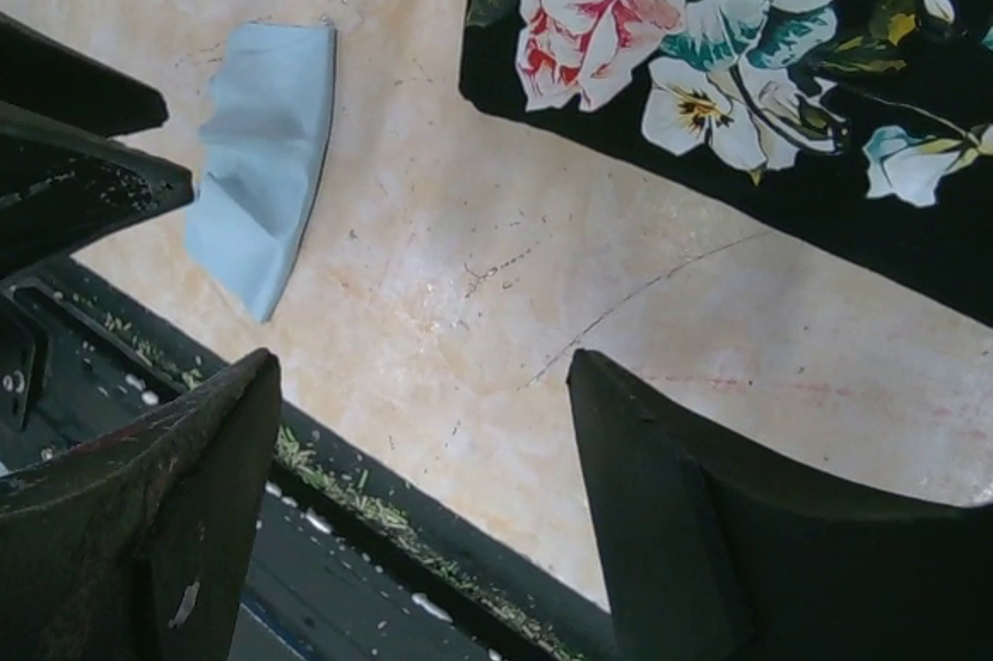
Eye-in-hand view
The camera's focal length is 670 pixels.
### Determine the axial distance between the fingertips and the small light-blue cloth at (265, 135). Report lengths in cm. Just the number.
15.8

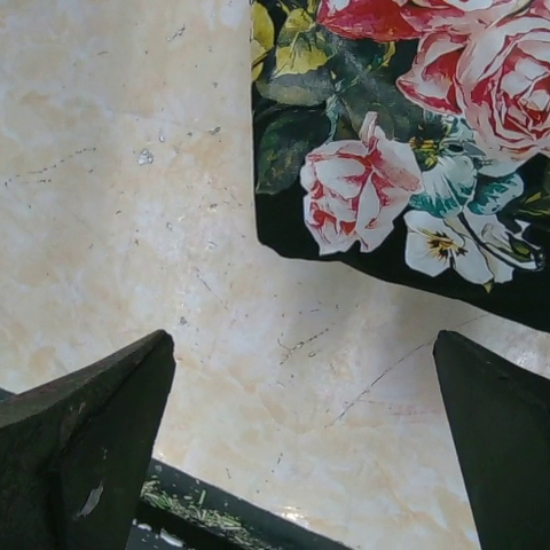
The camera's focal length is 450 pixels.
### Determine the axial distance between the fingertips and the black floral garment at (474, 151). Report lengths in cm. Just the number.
7.2

